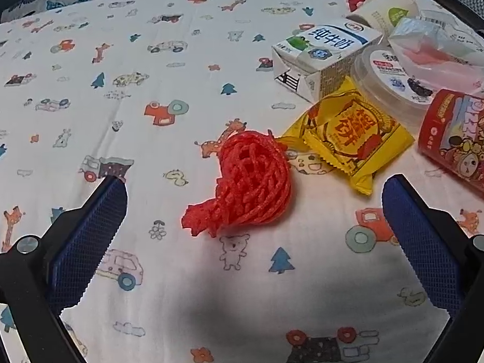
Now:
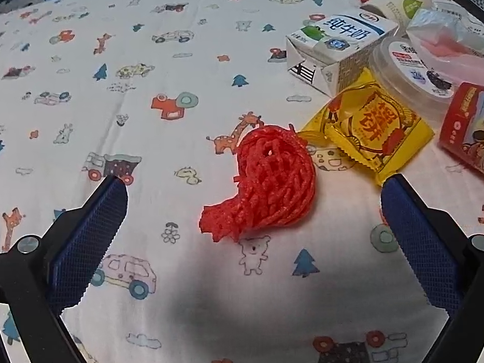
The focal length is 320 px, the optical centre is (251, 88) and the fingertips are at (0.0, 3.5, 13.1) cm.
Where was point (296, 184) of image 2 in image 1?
[270, 185]
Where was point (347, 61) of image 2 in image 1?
[329, 70]
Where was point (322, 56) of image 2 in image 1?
[305, 65]
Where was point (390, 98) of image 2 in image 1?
[369, 105]
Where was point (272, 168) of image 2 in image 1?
[248, 170]
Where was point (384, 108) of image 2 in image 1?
[362, 115]
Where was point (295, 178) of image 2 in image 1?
[269, 179]
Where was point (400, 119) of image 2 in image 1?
[379, 126]
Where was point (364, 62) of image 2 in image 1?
[346, 71]
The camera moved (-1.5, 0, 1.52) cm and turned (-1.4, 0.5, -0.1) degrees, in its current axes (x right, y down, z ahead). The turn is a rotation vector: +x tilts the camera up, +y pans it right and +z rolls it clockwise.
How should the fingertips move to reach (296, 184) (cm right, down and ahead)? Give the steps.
Match in image 1: (270, 185)
Lens distortion: small
Corrected for the turn = (270, 185) rotated by (1.4, -0.5, 0.1) degrees = (267, 177)
Shift in x = 267 − 296 = -29 px
Pixels from centre = 267 − 251 = 16 px
Depth = (focal length × move right − pixels from centre × move ahead) / shift = (320 × (-1.5) − 16 × 1.52) / (-29) = (-480 − 24.32) / (-29) = -504.32 / (-29) = 17.4 cm
Right of the camera ≈ 2.5 cm
Down from the camera ≈ 5.4 cm
Offset = (right, down, depth) − fingertips = (2.5, 5.4, 17.4) − (0.0, 3.5, 13.1) = (2.5, 1.9, 4.3) cm
If I closed now, would that point be between the fingertips? no
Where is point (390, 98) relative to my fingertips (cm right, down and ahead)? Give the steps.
Match in image 1: (369, 105)
Lens distortion: too large to triangulate
Estimated depth ≈ 23.8 cm
Right of the camera ≈ 11.1 cm
Down from the camera ≈ 0.8 cm
Offset = (right, down, depth) − fingertips = (11.1, 0.8, 23.8) − (0.0, 3.5, 13.1) = (11.1, -2.7, 10.7) cm
If I closed now, would that point be between the fingertips? no
